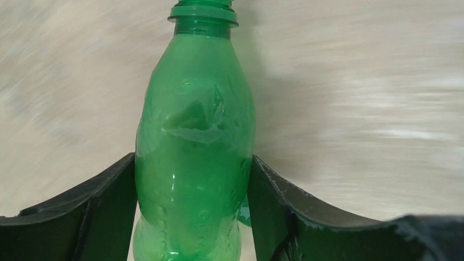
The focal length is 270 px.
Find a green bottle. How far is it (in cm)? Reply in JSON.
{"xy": [196, 128], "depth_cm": 10.1}
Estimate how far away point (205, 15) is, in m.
0.108
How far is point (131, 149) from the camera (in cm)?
18.2
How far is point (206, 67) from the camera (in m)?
0.104
